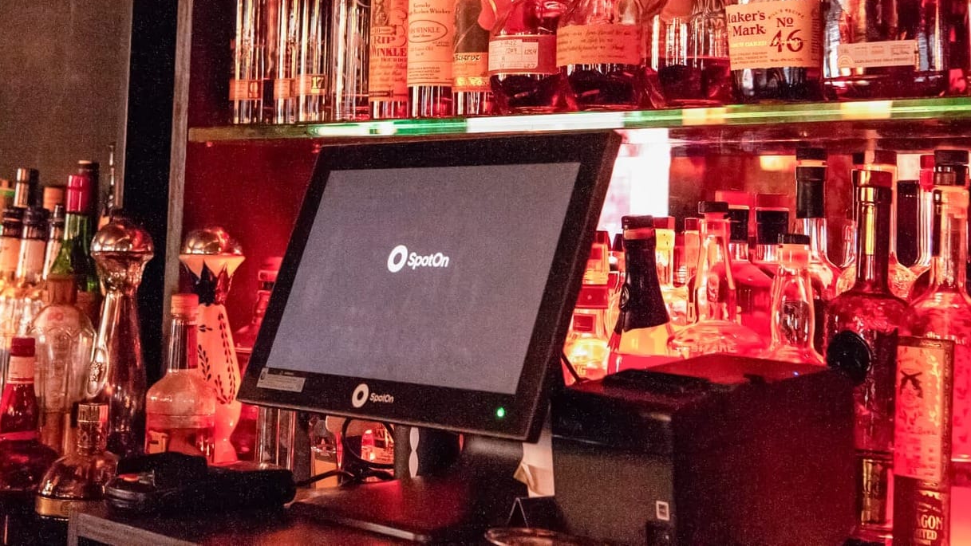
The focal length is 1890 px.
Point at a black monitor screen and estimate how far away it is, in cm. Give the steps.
Pixel: (425, 274)
Edges: (269, 353), (568, 204)
Size in pixels = sqrt((568 - 269)^2 + (353 - 204)^2) = 334 px
Real size ≈ 28.9 cm
Distance from the camera = focal length * real size / size in pixels = 1890 * 28.9 / 334 = 163.5 cm
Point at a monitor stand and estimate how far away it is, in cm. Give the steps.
Pixel: (429, 493)
Edges: (294, 513), (513, 473)
Size in pixels = sqrt((513 - 294)^2 + (513 - 473)^2) = 223 px
Real size ≈ 19.0 cm
Distance from the camera = focal length * real size / size in pixels = 1890 * 19.0 / 223 = 161.0 cm
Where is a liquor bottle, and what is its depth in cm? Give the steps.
Pixel: (872, 341)
Edges: (869, 170), (872, 539)
Size in pixels = sqrt((872 - 869)^2 + (539 - 170)^2) = 369 px
Real size ≈ 32.7 cm
Distance from the camera = focal length * real size / size in pixels = 1890 * 32.7 / 369 = 167.5 cm
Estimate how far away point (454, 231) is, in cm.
164.2
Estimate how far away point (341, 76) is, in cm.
202.1
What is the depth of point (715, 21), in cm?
172.9
